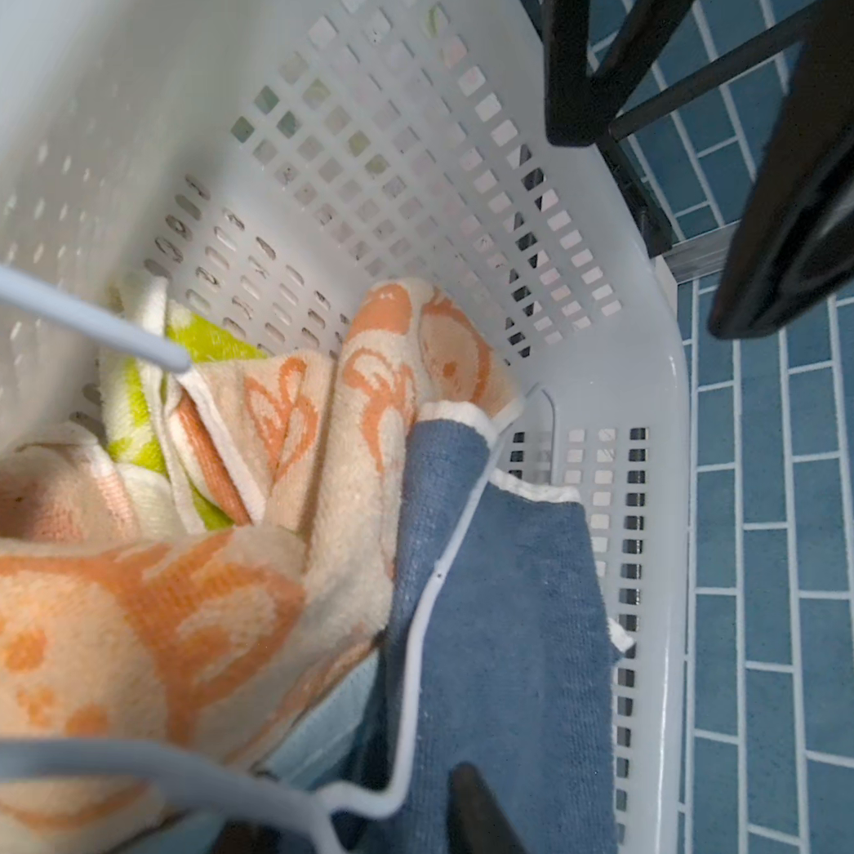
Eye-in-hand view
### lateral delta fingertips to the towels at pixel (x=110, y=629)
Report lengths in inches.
left 1.6 in

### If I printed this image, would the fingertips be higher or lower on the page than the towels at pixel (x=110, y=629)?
lower

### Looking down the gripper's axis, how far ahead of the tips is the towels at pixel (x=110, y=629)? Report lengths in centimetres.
approx. 0.8 cm

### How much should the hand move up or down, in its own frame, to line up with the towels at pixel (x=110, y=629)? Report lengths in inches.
up 1.0 in

